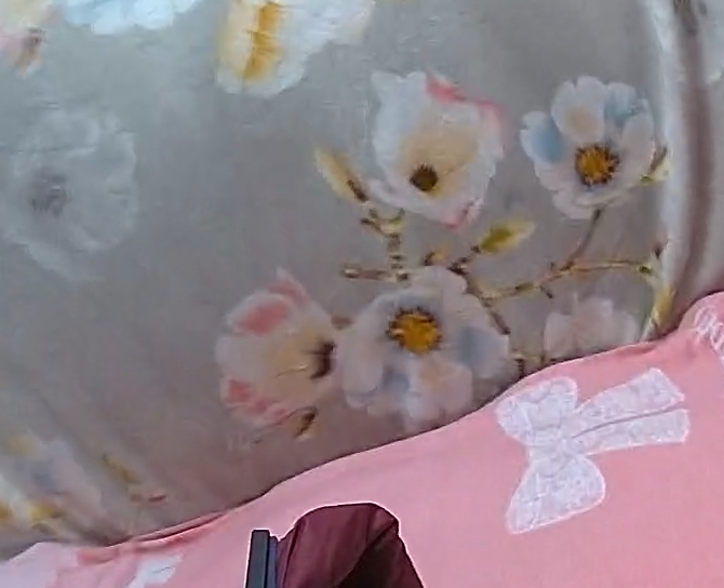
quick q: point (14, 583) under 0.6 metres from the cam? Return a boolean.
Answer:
False
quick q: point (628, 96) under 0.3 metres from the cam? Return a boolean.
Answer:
False
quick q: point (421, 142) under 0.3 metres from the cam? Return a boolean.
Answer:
False
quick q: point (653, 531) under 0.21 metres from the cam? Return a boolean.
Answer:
False
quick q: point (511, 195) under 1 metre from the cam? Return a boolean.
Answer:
True
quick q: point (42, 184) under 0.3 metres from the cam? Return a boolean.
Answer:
False
